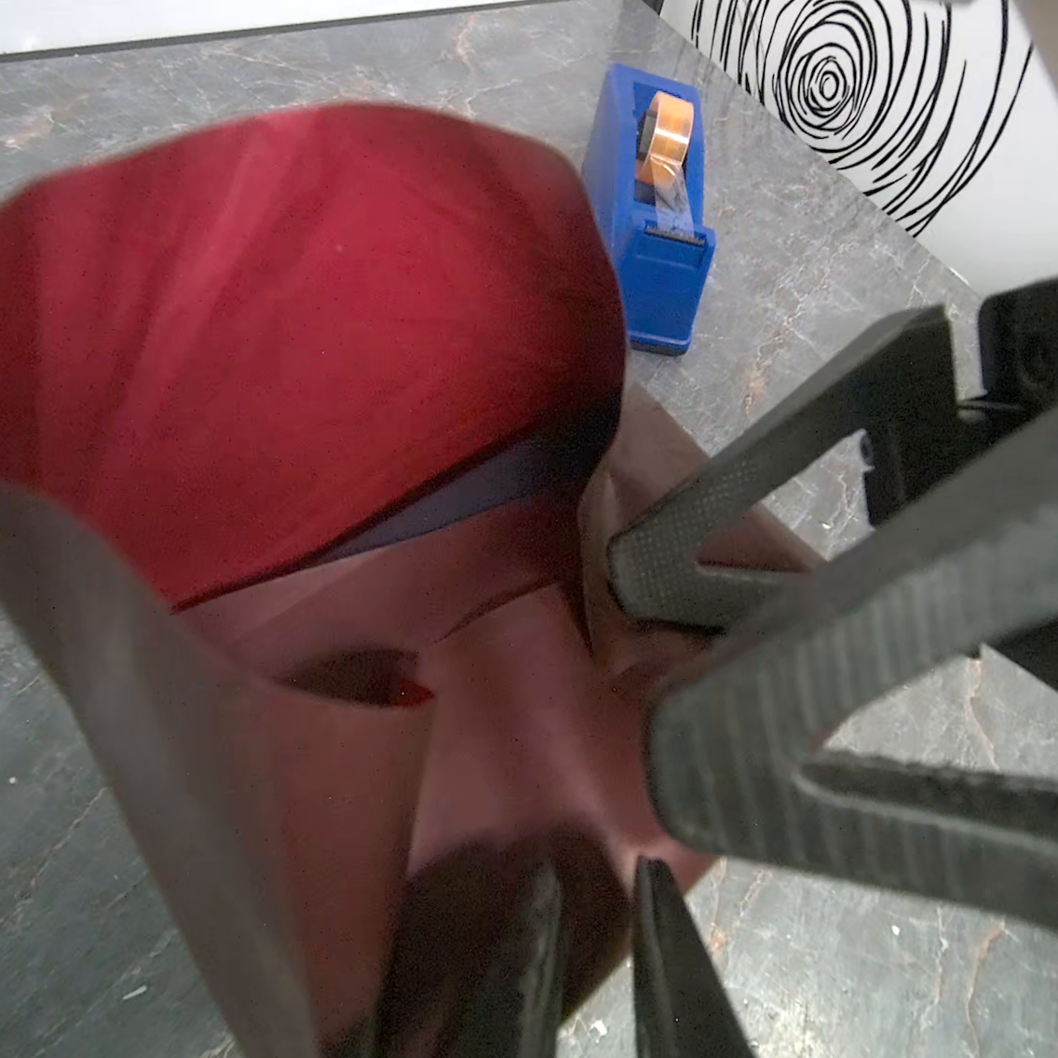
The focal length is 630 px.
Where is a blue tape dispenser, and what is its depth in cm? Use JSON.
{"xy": [647, 141], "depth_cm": 34.3}
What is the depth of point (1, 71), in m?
0.327
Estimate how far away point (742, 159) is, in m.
0.495
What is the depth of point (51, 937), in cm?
17.8
